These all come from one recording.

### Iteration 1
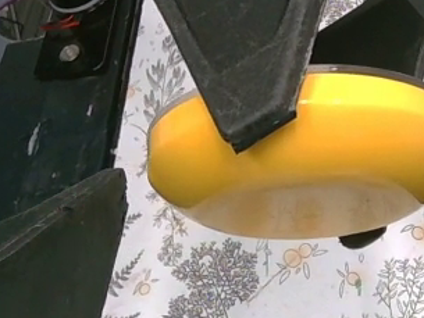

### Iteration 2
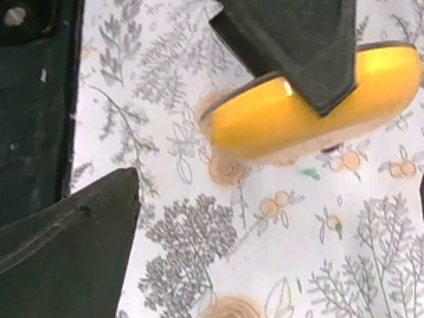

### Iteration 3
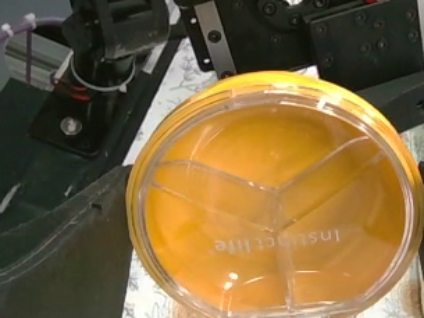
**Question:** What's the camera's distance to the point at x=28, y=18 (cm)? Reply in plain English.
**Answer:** The z-distance from the camera to the point at x=28, y=18 is 61.9 centimeters.

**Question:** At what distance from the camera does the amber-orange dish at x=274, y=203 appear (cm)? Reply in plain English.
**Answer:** The camera is separated from the amber-orange dish at x=274, y=203 by 13.8 centimeters.

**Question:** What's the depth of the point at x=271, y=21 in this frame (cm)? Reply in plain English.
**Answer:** Seen from the camera, the point at x=271, y=21 lies at a depth of 23.2 centimeters.

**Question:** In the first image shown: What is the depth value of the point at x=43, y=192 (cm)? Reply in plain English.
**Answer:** The camera sees the point at x=43, y=192 at a depth of 45.1 centimeters.

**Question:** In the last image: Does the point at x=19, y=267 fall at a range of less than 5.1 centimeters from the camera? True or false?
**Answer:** false

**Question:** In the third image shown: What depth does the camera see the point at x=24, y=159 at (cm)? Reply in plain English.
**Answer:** The camera sees the point at x=24, y=159 at a depth of 54.2 centimeters.

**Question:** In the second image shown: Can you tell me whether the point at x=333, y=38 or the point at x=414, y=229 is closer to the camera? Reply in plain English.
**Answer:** Of the point at x=414, y=229 and the point at x=333, y=38, the one nearer the lens is the point at x=333, y=38.

